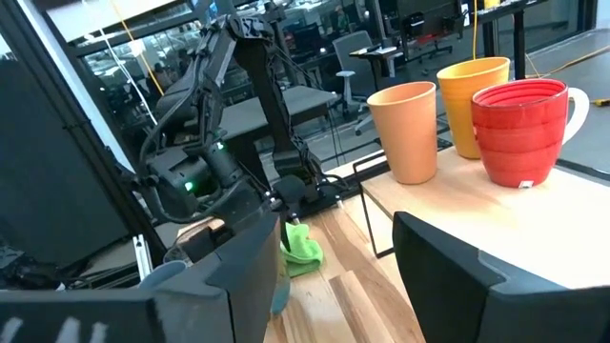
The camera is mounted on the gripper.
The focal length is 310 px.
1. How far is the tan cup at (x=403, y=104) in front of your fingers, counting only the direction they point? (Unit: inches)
11.0 in
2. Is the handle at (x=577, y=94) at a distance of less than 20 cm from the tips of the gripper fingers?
no
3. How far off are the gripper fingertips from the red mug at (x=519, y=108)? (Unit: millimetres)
299 mm
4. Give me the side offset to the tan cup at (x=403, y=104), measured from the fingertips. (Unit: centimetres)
right: 9.8 cm
